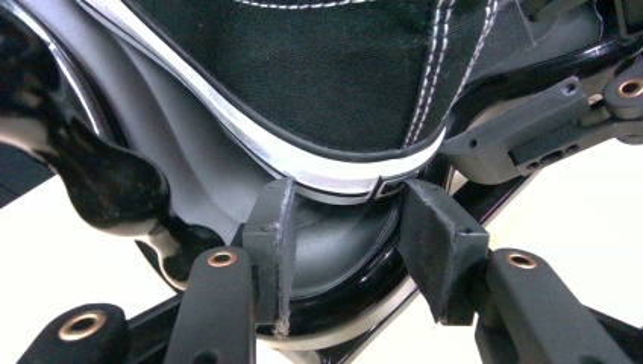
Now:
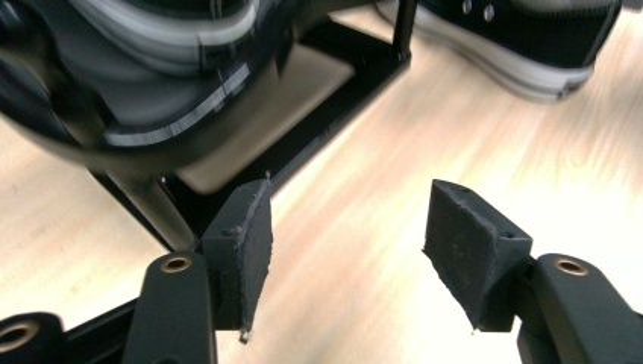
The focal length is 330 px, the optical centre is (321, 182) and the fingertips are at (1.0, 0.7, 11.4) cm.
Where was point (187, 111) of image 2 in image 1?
[351, 263]
